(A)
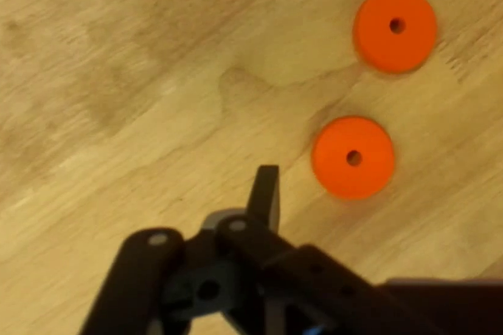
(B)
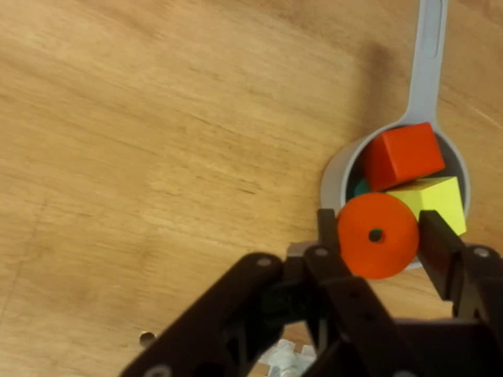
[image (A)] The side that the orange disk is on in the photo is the right.
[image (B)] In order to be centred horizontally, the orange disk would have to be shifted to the left.
